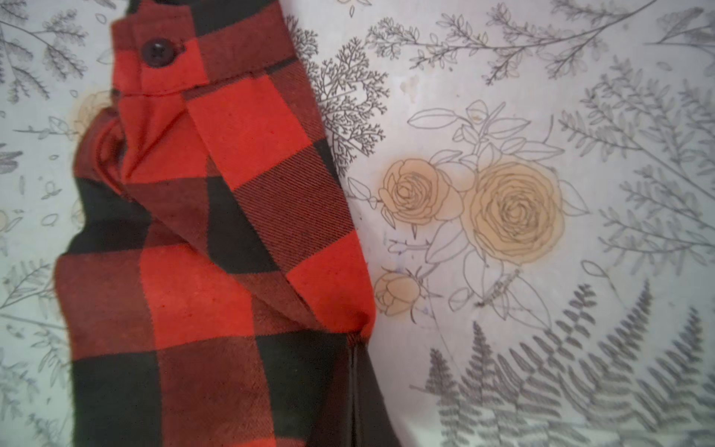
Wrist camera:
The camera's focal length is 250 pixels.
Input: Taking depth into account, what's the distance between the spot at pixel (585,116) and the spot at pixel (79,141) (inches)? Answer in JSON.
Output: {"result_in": 8.9}
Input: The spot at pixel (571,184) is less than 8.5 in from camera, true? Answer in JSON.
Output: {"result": true}
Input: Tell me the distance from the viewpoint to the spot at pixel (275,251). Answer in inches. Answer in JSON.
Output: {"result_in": 4.0}
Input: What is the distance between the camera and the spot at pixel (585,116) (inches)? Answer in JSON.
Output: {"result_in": 4.1}
